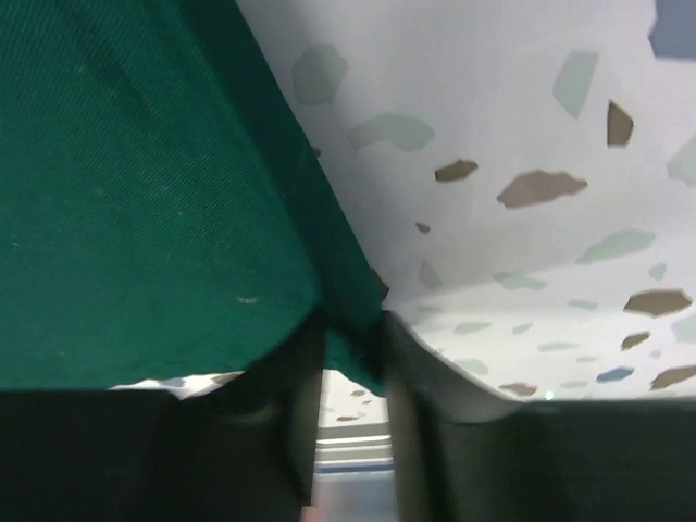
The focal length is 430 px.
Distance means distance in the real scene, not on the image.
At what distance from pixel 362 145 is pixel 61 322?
14.7cm

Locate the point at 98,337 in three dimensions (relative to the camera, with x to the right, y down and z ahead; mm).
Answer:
(-108, 29, 178)

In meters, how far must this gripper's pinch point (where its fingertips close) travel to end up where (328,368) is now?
0.034

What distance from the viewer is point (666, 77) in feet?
0.276

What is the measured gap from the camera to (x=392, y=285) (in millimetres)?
143

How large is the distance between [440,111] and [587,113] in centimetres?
3.1

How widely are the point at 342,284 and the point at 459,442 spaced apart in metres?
0.087

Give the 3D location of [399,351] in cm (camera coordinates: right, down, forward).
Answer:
(1.0, 2.0, 10.2)

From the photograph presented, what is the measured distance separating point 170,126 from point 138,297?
80 millimetres

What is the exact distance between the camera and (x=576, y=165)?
0.102 m

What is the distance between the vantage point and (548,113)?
0.300ft

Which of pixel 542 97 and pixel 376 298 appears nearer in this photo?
pixel 542 97

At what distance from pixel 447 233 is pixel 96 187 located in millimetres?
96

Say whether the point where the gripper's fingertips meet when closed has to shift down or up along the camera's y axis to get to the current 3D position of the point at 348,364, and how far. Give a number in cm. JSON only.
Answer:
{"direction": "down", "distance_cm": 1.9}

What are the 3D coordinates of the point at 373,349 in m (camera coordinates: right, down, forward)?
(0.006, 0.029, 0.152)

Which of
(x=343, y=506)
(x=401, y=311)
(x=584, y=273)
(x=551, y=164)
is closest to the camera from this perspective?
(x=551, y=164)

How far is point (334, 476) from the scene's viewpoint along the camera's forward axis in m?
0.348

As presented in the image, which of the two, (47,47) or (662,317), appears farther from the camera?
(662,317)

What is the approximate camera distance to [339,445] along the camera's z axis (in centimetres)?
29.0

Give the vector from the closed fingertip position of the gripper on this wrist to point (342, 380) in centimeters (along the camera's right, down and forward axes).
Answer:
(-0.6, 3.6, 5.7)

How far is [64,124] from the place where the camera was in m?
0.097

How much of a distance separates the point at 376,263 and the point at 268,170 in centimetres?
4.8

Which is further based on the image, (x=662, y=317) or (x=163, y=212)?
(x=662, y=317)

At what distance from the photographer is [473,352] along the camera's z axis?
17.7 centimetres

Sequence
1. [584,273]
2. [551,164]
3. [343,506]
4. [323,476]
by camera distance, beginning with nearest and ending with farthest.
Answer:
[551,164] < [584,273] < [323,476] < [343,506]

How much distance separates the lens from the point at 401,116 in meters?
0.094

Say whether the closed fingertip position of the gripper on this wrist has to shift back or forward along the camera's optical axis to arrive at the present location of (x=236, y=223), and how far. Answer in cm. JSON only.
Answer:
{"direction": "back", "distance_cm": 3.1}
